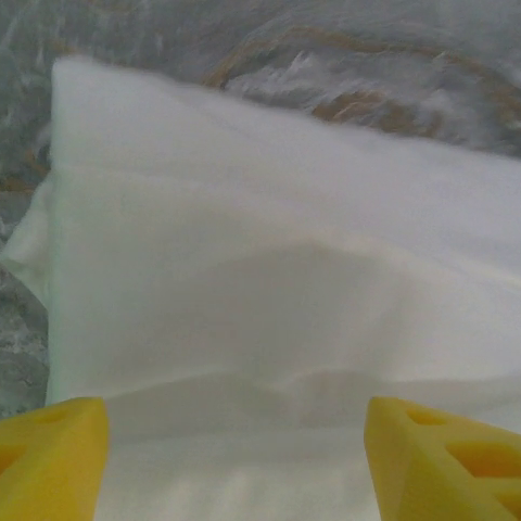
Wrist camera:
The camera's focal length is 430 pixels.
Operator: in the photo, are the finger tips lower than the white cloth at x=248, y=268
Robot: yes
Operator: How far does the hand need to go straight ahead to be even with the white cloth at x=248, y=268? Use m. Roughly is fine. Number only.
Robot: 0.05
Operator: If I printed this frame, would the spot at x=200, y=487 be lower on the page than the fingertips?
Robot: yes
